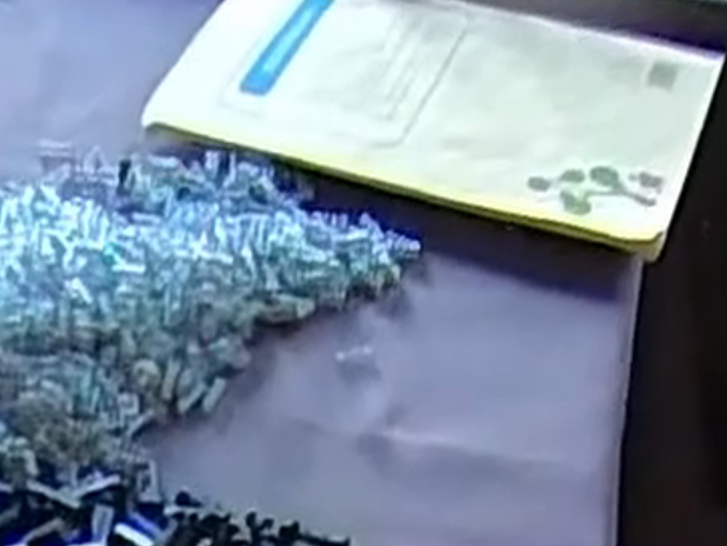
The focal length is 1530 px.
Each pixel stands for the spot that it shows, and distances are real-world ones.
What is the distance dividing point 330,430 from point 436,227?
4.17 inches

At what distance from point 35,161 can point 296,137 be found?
102mm

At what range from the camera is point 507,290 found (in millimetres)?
559

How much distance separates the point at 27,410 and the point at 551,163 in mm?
228

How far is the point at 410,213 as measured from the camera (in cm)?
57.8

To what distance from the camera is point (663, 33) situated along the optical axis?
0.663m

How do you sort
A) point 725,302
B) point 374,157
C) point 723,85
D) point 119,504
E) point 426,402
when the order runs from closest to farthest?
point 119,504 → point 426,402 → point 374,157 → point 723,85 → point 725,302

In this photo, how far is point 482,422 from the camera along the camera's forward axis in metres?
0.513

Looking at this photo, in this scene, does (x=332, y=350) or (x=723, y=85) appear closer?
(x=332, y=350)

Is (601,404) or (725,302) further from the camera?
(725,302)

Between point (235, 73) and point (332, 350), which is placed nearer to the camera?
point (332, 350)

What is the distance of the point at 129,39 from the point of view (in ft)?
2.219

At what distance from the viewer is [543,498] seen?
489mm

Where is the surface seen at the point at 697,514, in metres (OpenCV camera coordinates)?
(0.174, 0.126, 0.790)

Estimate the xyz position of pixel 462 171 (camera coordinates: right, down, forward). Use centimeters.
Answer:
(3.9, -4.0, 59.8)

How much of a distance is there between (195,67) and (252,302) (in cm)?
13.3

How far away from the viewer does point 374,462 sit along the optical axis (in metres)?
0.496

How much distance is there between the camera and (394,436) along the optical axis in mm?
505

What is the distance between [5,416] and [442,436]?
0.464ft

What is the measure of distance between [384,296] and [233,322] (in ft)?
0.194

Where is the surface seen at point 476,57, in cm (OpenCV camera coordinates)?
(4.8, -9.0, 64.4)

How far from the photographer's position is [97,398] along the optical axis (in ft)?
1.628

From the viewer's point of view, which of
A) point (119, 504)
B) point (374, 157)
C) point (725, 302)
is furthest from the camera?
point (725, 302)
